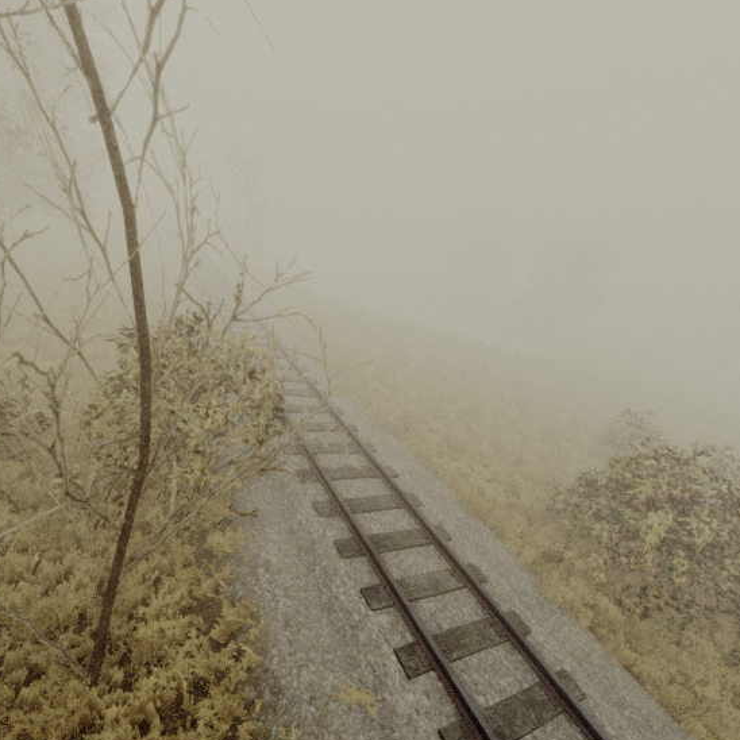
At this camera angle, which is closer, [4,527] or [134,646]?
[134,646]

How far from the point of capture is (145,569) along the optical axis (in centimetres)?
669

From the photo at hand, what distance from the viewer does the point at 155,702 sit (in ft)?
17.1

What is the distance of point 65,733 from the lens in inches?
183

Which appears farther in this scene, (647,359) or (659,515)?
(647,359)

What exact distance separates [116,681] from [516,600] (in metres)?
6.16

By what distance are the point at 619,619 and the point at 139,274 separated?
393 inches

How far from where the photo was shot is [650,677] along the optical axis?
7379mm

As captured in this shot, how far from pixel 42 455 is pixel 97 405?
9.51 ft

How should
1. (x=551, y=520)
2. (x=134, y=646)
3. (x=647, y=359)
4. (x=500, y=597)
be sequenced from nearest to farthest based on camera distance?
(x=134, y=646) → (x=500, y=597) → (x=551, y=520) → (x=647, y=359)

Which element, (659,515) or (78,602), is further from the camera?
(659,515)

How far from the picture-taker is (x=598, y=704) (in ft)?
20.5

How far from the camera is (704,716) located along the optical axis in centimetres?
707

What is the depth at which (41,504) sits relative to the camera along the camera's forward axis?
7322 millimetres

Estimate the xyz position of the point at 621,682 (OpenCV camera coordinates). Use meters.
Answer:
(3.97, 4.92, 6.93)

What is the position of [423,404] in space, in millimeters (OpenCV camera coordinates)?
(1902, 1208, 15405)

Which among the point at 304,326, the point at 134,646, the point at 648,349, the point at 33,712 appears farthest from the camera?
the point at 648,349

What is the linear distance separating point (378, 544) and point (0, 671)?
5241 millimetres

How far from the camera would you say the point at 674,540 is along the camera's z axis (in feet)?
30.3

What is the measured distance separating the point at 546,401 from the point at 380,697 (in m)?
19.4

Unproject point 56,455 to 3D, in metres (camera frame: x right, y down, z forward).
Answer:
(-2.52, 0.69, 3.50)
